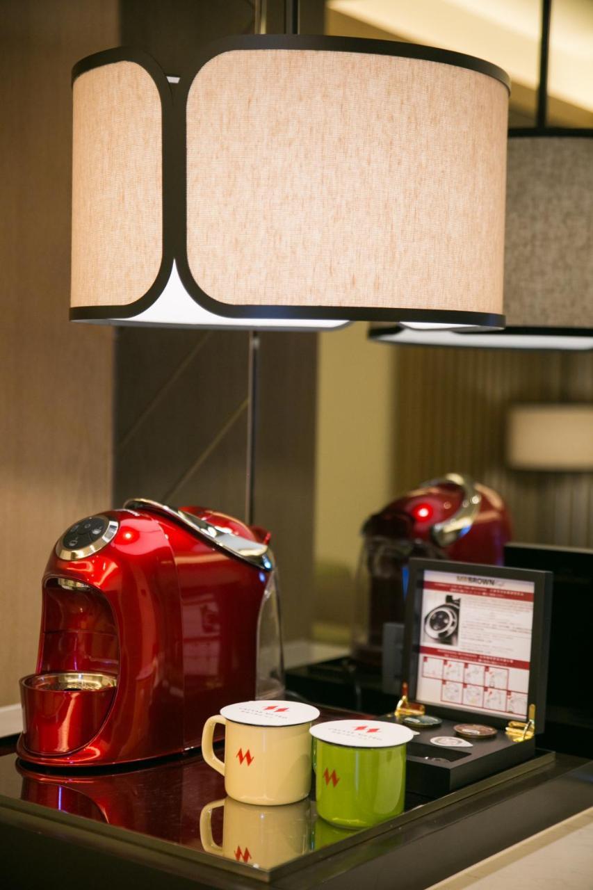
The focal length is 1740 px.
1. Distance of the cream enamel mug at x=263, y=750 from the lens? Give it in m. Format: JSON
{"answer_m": 1.634}
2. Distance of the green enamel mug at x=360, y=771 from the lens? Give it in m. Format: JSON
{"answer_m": 1.606}
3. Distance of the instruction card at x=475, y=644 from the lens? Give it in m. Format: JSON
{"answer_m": 1.872}
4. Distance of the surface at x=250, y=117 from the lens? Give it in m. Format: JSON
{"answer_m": 1.461}
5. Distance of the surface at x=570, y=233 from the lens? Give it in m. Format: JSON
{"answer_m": 2.060}
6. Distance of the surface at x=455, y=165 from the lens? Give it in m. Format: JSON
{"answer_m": 1.510}
